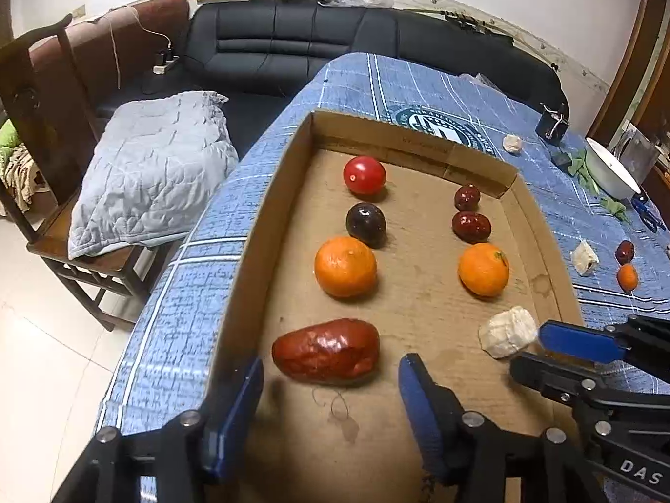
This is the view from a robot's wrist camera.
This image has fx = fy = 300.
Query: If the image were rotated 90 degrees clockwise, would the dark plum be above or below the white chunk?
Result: above
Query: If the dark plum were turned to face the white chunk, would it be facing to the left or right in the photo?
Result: right
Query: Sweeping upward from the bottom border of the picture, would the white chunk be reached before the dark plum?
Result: yes
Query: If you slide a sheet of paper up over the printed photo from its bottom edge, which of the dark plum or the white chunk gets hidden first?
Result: the white chunk
